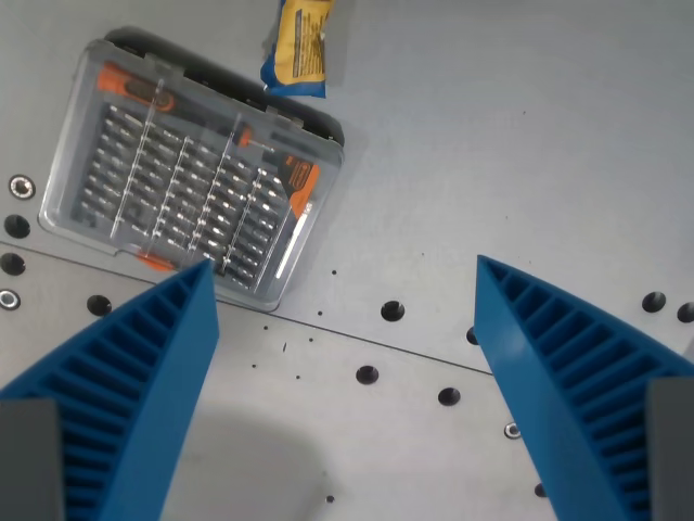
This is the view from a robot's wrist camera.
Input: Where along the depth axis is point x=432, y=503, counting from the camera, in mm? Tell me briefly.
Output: The image puts point x=432, y=503 at a depth of 576 millimetres.
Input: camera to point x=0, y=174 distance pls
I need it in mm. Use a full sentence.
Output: As far as I can tell, point x=0, y=174 is 449 millimetres from the camera.
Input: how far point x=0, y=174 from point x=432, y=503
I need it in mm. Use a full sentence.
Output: The real-world distance between point x=0, y=174 and point x=432, y=503 is approximately 429 millimetres.
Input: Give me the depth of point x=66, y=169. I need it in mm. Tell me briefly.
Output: Point x=66, y=169 has a depth from the camera of 432 millimetres.
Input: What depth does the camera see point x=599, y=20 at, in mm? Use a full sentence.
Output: Seen from the camera, point x=599, y=20 lies at a depth of 412 millimetres.
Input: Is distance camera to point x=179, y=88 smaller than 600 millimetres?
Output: yes
